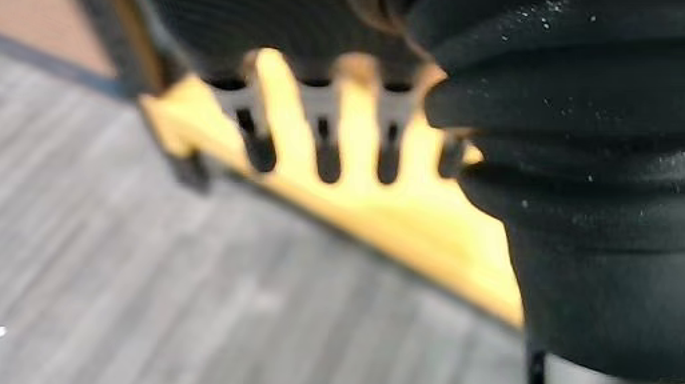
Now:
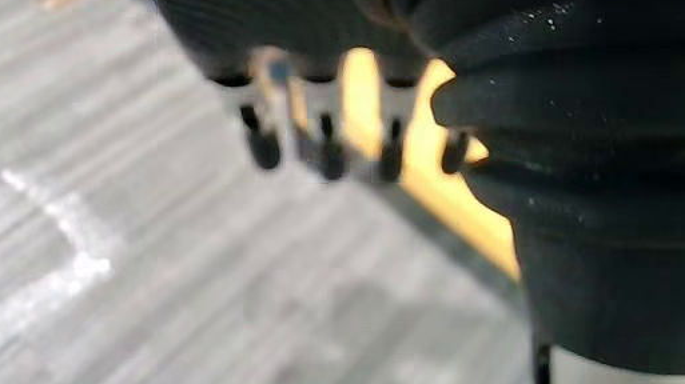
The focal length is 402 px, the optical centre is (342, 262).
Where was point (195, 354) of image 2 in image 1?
out of view
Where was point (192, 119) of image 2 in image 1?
[40, 160]
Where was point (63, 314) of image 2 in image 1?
out of view
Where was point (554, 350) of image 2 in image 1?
on the gripper
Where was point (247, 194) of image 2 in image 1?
[131, 237]
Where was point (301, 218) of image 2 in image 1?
[199, 250]
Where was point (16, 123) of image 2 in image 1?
out of view
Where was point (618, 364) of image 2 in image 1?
on the gripper
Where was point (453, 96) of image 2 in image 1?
on the gripper
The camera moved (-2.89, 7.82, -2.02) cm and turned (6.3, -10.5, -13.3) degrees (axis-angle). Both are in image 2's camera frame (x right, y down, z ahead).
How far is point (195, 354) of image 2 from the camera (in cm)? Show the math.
Match in image 1: out of view, so can't triangulate
Depth by eye ≈ 50.7 cm
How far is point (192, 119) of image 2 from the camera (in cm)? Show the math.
Match in image 1: (40, 160)
Lens distortion: small
Corrected for the turn = (40, 160) rotated by (-6.3, 10.5, 13.3) degrees = (170, 164)
Parallax in y = 164 − 119 = 45 px
Pixels from centre = 164 − 262 = -98 px
Depth = (focal length × move down − pixels from centre × move ahead) ÷ parallax = (402 × 7.82 − (-98) × (-2.02)) ÷ 45 = (3143.64 − 197.96) ÷ 45 = 2945.68 ÷ 45 = 65.5 cm
